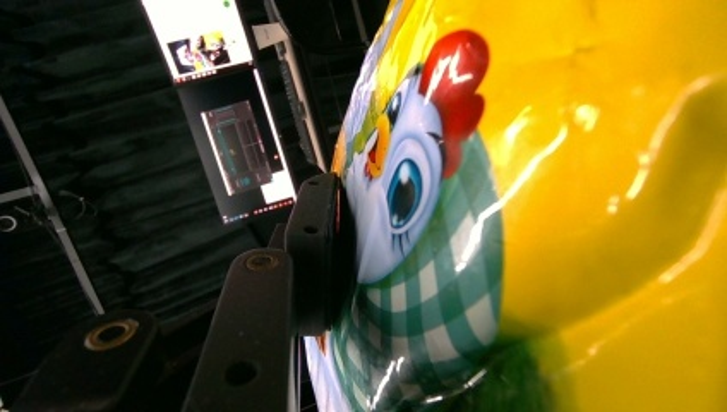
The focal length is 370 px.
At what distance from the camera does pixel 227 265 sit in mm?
2188

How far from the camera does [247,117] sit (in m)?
1.634

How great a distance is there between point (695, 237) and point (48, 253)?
264.1 centimetres

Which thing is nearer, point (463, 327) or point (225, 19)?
point (463, 327)

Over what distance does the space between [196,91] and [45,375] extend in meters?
1.746

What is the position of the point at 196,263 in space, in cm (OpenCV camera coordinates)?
(-97.2, 33.2, 216.1)

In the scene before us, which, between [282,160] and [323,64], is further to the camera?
[323,64]

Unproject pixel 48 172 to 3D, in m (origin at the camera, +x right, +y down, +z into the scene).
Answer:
(-1.656, -0.178, 1.943)

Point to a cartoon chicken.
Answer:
(412,181)

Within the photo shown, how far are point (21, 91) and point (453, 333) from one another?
8.422 feet

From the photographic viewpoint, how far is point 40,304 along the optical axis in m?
2.065

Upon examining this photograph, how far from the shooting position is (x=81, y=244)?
2.042 meters

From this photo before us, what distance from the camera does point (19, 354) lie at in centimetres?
211.7

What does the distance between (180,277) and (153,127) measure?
85.6 cm

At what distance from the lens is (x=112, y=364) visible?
0.206ft

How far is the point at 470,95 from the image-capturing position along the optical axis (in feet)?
0.199

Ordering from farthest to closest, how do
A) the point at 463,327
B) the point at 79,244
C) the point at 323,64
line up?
the point at 79,244
the point at 323,64
the point at 463,327

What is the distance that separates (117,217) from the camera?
2042 millimetres
